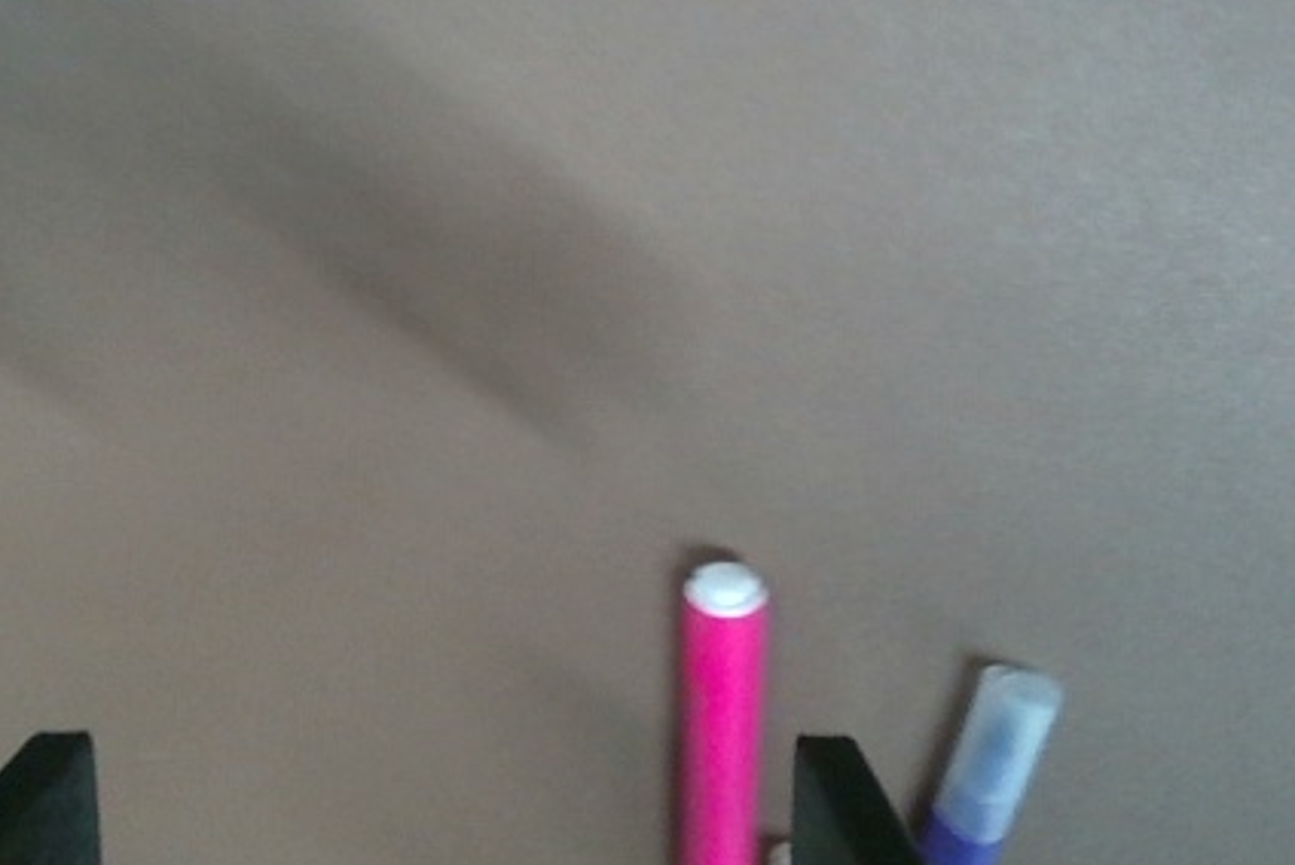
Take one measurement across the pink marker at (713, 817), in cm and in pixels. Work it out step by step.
Real span ≈ 1.7 cm
Opposite edges: (677, 817), (757, 817)
Span in pixels = 757 - 677 = 80 px
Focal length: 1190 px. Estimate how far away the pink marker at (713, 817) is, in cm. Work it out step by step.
Depth = focal length * real span / span in pixels = 1190 * 1.7 / 80 = 25.3 cm
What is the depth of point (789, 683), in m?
0.25
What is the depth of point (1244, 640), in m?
0.24
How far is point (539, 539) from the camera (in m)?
0.25
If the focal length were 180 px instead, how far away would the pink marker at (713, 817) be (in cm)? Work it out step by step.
Depth = focal length * real span / span in pixels = 180 * 1.7 / 80 = 3.8 cm
